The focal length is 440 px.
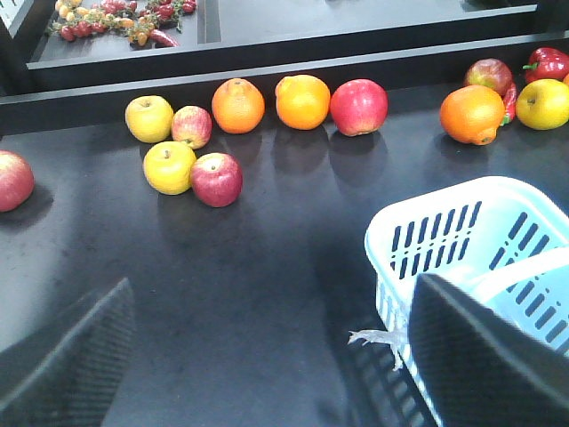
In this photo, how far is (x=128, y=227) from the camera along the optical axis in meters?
0.651

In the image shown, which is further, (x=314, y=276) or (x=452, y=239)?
(x=314, y=276)

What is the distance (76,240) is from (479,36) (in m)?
0.832

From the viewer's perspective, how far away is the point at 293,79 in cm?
72.8

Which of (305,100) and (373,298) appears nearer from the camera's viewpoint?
(373,298)

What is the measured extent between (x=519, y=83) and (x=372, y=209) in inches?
16.50

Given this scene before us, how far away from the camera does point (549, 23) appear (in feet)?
2.638

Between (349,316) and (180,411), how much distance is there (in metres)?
0.219

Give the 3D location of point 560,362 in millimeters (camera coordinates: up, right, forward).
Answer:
(-29, 50, 76)

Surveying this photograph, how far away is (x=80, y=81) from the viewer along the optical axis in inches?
33.79

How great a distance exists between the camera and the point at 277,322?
537mm

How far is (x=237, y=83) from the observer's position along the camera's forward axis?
2.388ft

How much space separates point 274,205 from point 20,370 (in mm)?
589

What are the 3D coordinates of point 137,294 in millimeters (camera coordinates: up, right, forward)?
(-127, -174, 573)

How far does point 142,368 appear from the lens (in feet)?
1.670

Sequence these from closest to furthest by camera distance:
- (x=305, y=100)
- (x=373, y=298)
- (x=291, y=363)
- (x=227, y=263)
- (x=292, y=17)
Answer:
(x=291, y=363), (x=373, y=298), (x=227, y=263), (x=305, y=100), (x=292, y=17)

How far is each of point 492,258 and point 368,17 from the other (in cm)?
68.7

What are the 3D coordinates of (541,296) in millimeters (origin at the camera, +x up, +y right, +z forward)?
(-109, 292, 480)

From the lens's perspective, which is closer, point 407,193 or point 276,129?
point 407,193

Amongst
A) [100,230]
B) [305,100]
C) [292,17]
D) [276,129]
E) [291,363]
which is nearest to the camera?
[291,363]

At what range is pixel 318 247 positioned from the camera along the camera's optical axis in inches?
23.86

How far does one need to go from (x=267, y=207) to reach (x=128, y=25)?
0.642m

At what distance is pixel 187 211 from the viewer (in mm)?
665
